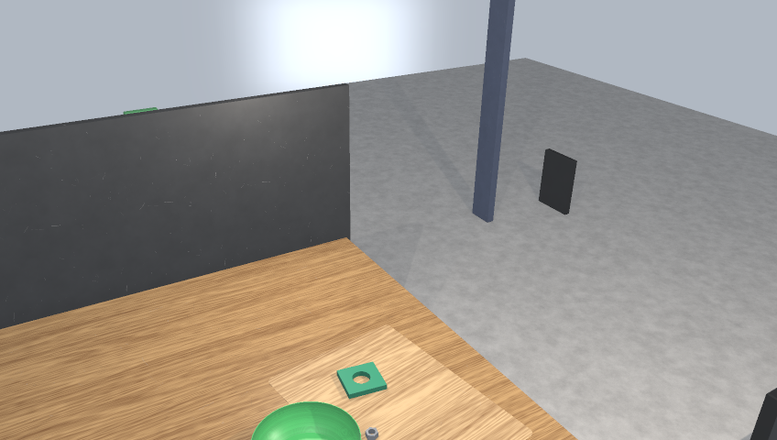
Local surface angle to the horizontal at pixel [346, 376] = 1 deg
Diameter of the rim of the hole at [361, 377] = 0.034 m
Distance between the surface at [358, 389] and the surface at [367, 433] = 0.109 m
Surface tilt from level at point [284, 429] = 42 deg
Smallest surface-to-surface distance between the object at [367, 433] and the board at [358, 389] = 0.088 m
